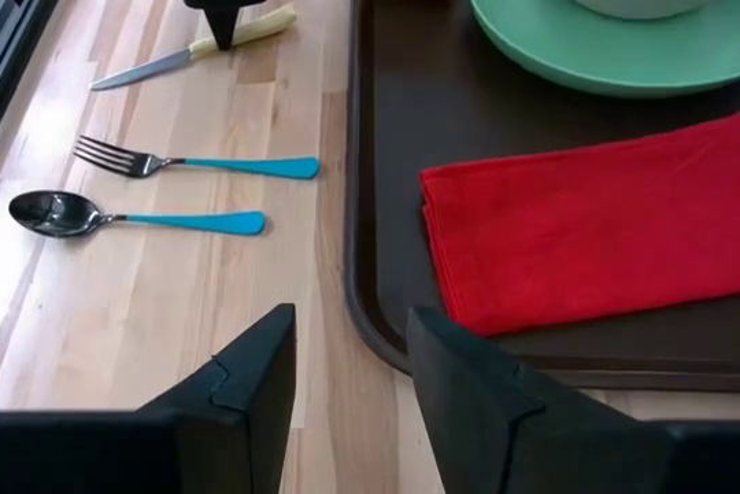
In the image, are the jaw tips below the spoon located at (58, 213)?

Yes.

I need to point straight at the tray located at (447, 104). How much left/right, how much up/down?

Right by 93mm, up by 44mm.

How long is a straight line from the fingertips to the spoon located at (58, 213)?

319mm.

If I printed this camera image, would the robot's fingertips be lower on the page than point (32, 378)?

No.

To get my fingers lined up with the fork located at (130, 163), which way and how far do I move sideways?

Left by 170mm.

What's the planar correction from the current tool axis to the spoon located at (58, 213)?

Left by 213mm, down by 34mm.

